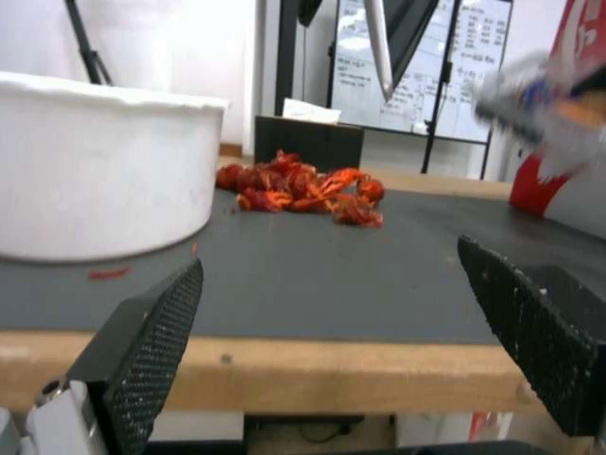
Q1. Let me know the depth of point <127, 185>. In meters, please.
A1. ~0.206 meters

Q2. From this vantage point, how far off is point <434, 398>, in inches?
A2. ~6.5 inches

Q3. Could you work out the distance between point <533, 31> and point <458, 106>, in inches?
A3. ~31.1 inches

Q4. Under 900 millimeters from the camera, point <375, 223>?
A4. yes

